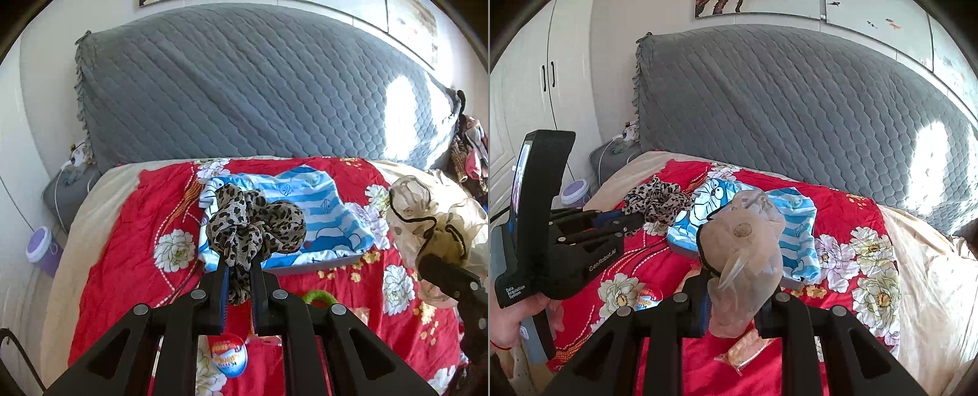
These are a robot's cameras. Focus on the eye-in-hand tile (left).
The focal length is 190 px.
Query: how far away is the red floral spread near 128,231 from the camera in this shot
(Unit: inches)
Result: The camera is 14.6 in from the red floral spread near 128,231.
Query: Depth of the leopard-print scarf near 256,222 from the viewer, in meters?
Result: About 0.132 m from the camera.
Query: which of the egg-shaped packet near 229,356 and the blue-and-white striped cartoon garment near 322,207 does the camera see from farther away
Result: I'd go with the blue-and-white striped cartoon garment.
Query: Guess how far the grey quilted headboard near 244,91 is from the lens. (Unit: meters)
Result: Close to 0.529 m.
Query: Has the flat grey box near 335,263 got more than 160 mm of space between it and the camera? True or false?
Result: true
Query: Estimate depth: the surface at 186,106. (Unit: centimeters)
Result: Estimated at 54.1 cm.
